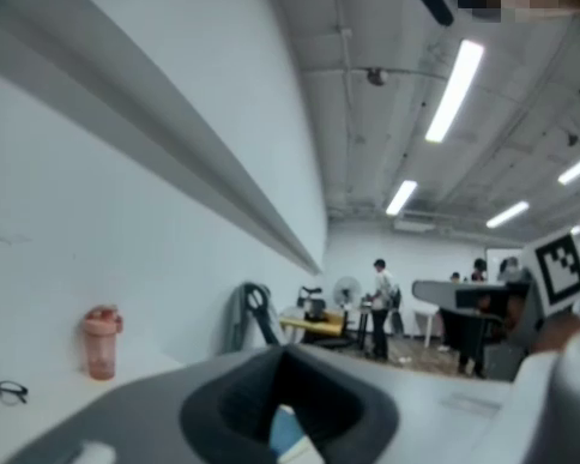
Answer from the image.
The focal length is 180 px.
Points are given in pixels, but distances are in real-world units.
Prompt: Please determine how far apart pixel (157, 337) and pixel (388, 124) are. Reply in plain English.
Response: roughly 308.2 cm

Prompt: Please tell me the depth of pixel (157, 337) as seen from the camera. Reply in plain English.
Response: Pixel (157, 337) sits about 44.5 cm away.

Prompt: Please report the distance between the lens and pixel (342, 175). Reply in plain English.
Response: Estimated at 316.2 cm.

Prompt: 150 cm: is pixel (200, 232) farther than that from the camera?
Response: no

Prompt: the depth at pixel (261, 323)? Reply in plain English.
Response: Maybe 72.9 cm.

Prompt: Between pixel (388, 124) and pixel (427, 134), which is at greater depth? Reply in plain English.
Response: Farther: pixel (388, 124)

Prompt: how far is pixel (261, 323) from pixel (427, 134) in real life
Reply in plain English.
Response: I'd say 245.8 cm.

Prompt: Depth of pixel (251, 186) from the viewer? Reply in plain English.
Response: Depth: 81.5 cm.

